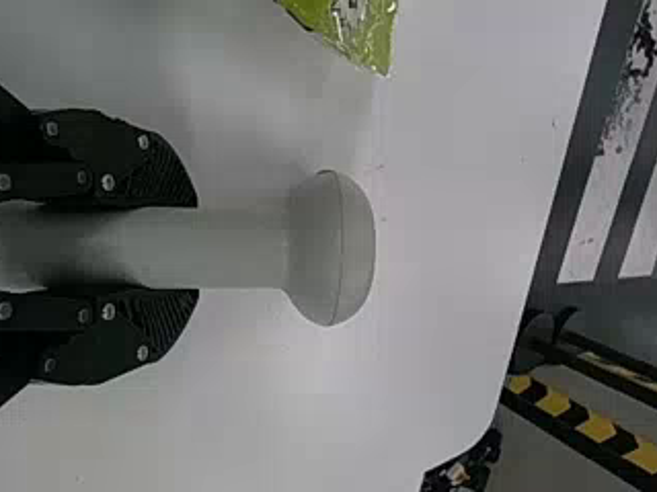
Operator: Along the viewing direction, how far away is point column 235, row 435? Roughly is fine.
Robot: Around 26 centimeters.
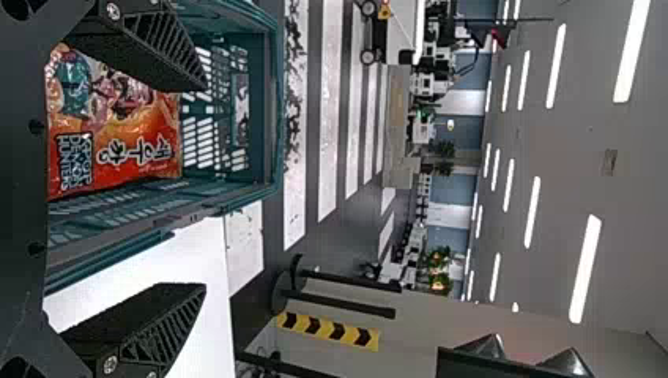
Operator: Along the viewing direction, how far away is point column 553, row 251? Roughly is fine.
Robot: Around 461 centimeters.
